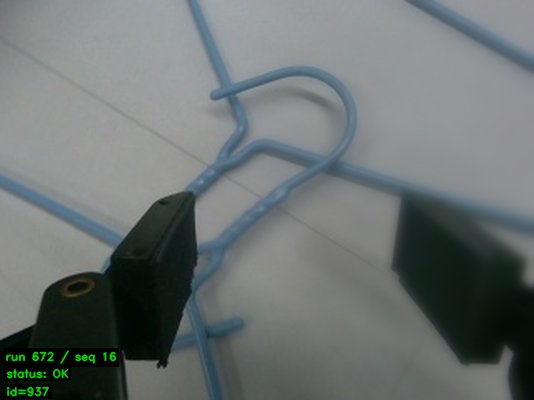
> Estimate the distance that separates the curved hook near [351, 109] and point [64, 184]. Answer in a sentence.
I get 13.6cm.
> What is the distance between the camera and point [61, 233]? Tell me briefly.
16.3cm from the camera.
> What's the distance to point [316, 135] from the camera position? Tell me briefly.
Roughly 15.7cm.
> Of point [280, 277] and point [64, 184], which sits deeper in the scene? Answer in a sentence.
Point [64, 184] is more distant.
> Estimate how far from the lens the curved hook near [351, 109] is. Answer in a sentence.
I'd estimate 15.4cm.
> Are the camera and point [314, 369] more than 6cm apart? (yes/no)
Yes
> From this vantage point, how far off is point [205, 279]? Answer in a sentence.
I'd estimate 14.6cm.
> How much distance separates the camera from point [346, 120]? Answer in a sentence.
Its depth is about 15.7cm.
